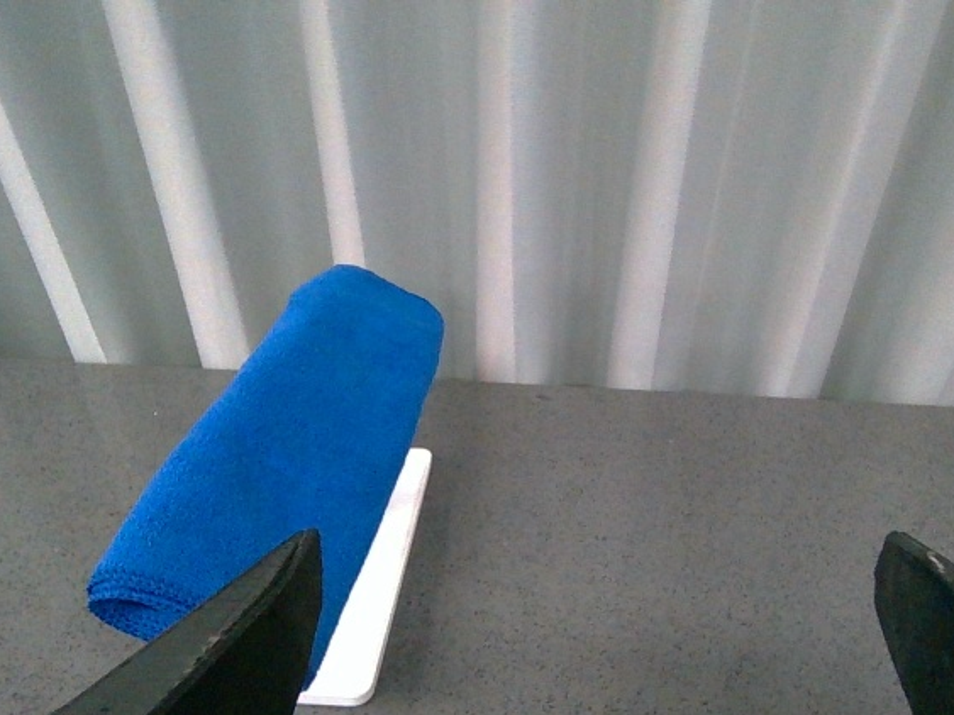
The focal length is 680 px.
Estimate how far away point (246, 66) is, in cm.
55.6
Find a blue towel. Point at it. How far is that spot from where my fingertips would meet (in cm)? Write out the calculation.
Where the fingertips would meet: at (591, 559), depth ≈ 10.2 cm
Blue towel: at (304, 441), depth ≈ 35.5 cm
Ahead = object depth - fingertip depth = 35.5 - 10.2 = 25.3 cm
Right of the fingertips ≈ -12.9 cm
Down from the fingertips ≈ -0.8 cm
Distance = √(ahead² + right² + down²) = √(25.3² + (-12.9)² + (-0.8)²) = 28.4 cm
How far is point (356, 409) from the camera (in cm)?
39.2
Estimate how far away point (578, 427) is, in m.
0.646
